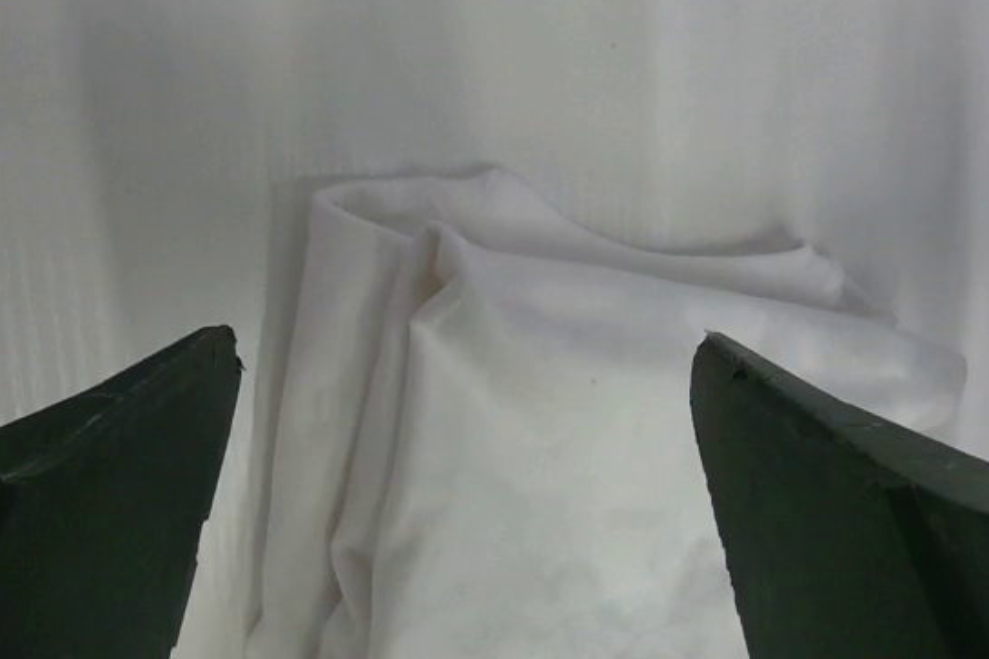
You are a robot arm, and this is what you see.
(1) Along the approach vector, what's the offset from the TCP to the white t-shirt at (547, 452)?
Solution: About 0.018 meters.
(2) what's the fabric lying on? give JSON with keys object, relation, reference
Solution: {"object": "fabric", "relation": "on", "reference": "pale grey-white surface"}
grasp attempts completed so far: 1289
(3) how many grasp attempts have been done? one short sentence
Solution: 1289 grasp attempts have been completed so far.
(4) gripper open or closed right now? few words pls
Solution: open, fingers apart
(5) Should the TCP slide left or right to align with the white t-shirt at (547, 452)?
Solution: Right.
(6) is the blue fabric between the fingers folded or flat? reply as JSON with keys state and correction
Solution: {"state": "folded", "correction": "the fabric is white, not blue"}
